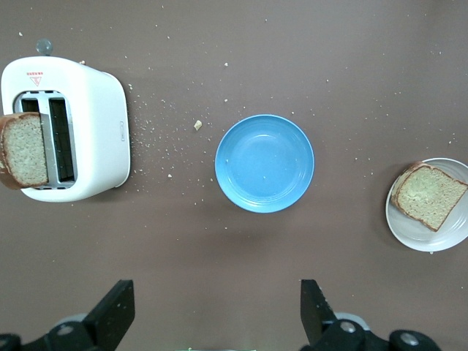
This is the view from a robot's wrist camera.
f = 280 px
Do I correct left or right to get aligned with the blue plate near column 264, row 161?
Right, I think.
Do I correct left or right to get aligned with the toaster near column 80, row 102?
Left, I think.
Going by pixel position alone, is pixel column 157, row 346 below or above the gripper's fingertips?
In the shot, pixel column 157, row 346 is below the gripper's fingertips.
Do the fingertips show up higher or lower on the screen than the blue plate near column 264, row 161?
The fingertips are lower in the image.
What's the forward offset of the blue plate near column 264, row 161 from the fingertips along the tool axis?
Approx. 42.5 cm.
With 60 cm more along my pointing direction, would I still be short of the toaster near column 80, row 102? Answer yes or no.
No
